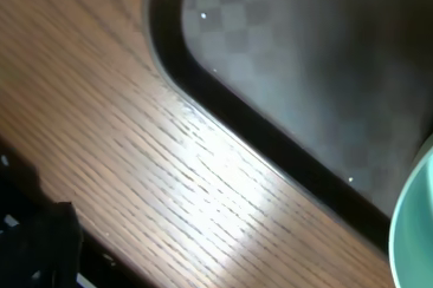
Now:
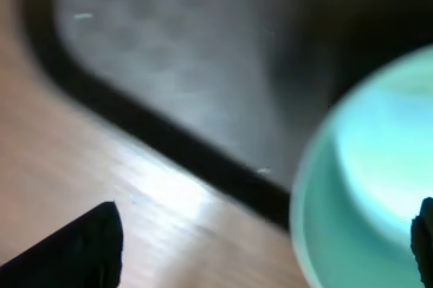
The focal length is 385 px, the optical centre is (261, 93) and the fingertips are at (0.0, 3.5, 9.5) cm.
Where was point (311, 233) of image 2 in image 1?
[399, 249]
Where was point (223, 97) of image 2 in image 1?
[318, 103]
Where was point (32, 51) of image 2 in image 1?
[151, 43]
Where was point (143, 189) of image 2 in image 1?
[229, 180]
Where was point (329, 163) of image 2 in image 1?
[420, 185]
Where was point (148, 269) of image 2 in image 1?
[223, 255]
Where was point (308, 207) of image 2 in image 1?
[398, 226]
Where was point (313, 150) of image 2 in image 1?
[412, 174]
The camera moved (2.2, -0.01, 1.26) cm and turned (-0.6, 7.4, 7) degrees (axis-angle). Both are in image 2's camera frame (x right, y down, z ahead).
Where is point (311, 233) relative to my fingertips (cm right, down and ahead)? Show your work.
Same point in image 1: (399, 249)
Lens distortion: small
With the camera's turn undone = (399, 249) rotated by (0.6, -7.4, -7) degrees = (361, 224)
Disparity in x = 361 − 311 = 50 px
Pixels from centre = 361 − 261 = 100 px
Depth = (focal length × move right − pixels from centre × move ahead) ÷ disparity = (385 × 2.2 − 100 × 1.26) ÷ 50 = (847 − 126) ÷ 50 = 721 ÷ 50 = 14.4 cm
Right of the camera = (x − centre x) × depth ÷ focal length = (311 − 261) × 14.4 ÷ 385 = 1.9 cm
Down from the camera = (y − centre y) × depth ÷ focal length = (233 − 93) × 14.4 ÷ 385 = 5.2 cm
From the fingertips = (right, down, depth) − fingertips = (1.9, 5.2, 14.4) − (0.0, 3.5, 9.5) = (1.9, 1.7, 4.9) cm
Would the fingertips close on that exact spot? no
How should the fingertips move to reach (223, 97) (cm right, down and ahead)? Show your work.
Same point in image 1: (318, 103)
Lens distortion: small
With the camera's turn undone = (318, 103) rotated by (0.6, -7.4, -7) degrees = (269, 95)
Disparity in x = 269 − 223 = 46 px
Pixels from centre = 269 − 261 = 8 px
Depth = (focal length × move right − pixels from centre × move ahead) ÷ disparity = (385 × 2.2 − 8 × 1.26) ÷ 46 = (847 − 10.08) ÷ 46 = 836.92 ÷ 46 = 18.2 cm
Right of the camera = (x − centre x) × depth ÷ focal length = (223 − 261) × 18.2 ÷ 385 = -1.8 cm
Down from the camera = (y − centre y) × depth ÷ focal length = (97 − 93) × 18.2 ÷ 385 = 0.2 cm
From the fingertips = (right, down, depth) − fingertips = (-1.8, 0.2, 18.2) − (0.0, 3.5, 9.5) = (-1.8, -3.3, 8.7) cm
Would the fingertips close on that exact spot? no
